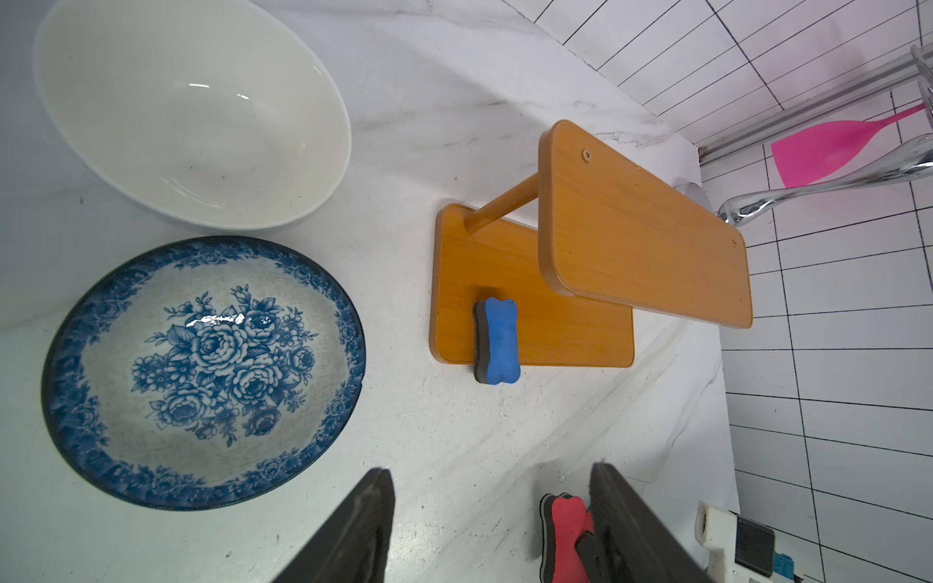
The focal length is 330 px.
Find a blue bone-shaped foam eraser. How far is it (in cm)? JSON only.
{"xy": [497, 367], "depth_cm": 27.8}
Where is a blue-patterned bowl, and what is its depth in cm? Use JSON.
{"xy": [205, 363], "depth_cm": 18.5}
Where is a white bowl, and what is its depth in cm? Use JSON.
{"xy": [196, 104], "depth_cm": 20.4}
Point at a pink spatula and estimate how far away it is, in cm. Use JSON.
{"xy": [818, 150], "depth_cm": 50.7}
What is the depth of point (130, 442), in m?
0.15
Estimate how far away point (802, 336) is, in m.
0.59
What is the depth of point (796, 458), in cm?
58.1
